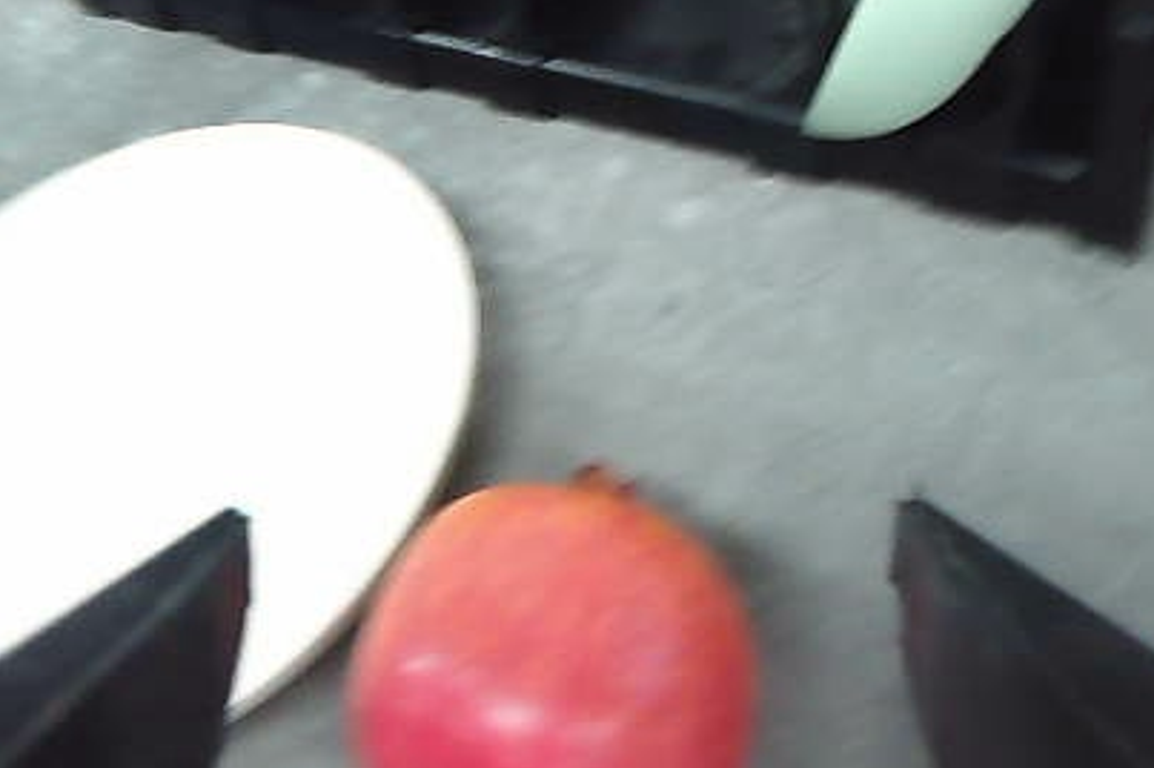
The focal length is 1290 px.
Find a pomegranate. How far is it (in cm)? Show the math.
Position in the image: (551, 697)
Opposite edges: (349, 732), (756, 666)
Size in pixels = sqrt((756 - 349)^2 + (732 - 666)^2) = 412 px
Actual size ≈ 7.7 cm
Depth = focal length * actual size / size in pixels = 1290 * 7.7 / 412 = 24.1 cm
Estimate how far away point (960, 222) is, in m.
0.341
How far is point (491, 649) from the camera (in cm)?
22.7
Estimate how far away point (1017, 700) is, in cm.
9.6
